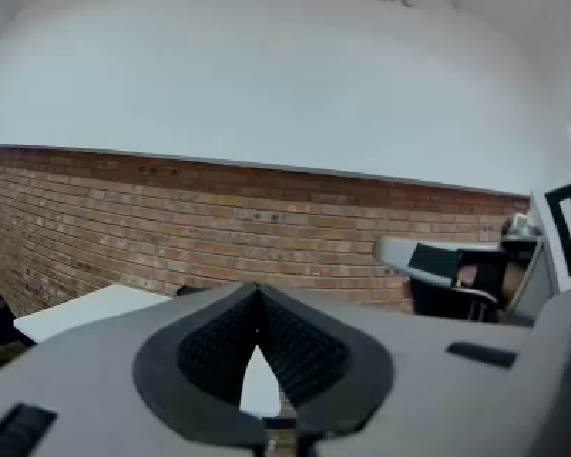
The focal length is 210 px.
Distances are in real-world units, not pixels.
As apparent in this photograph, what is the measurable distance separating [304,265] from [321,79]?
0.939 m

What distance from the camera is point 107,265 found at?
3.136 ft

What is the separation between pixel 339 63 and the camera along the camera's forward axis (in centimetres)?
92.0

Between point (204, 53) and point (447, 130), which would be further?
point (447, 130)

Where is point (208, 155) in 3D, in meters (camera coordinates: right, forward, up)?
(-0.338, 0.866, 0.313)

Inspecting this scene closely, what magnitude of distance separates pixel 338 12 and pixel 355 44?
29.9 centimetres

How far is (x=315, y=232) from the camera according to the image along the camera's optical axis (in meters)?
1.075

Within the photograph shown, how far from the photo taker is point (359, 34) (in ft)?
3.040

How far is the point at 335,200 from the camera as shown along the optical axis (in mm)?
1083

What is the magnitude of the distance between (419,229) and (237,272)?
1.003m

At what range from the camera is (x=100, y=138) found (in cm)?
79.4

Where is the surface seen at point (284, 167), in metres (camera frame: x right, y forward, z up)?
(-0.003, 0.930, 0.271)

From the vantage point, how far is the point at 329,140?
926mm

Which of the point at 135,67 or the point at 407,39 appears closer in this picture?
the point at 135,67

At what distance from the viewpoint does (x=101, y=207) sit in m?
0.943

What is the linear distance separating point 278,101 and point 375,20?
94.3 centimetres

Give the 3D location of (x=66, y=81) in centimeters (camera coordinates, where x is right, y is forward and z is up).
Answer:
(-138.9, 73.0, 85.4)

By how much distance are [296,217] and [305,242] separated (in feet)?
0.431

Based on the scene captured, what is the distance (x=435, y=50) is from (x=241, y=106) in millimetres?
1364

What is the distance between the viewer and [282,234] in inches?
41.57
